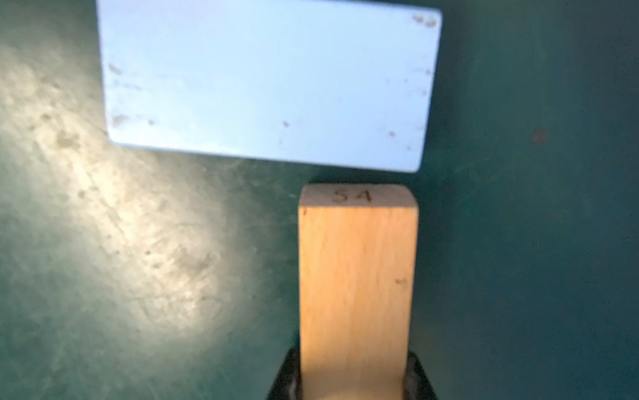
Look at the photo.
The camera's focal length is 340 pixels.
the spot at pixel <28, 99> depth (centimetres)	8
sensor-to-spot at pixel <58, 192> distance (centimetres)	9
viewer distance to the spot at pixel <25, 366> (centimetres)	10
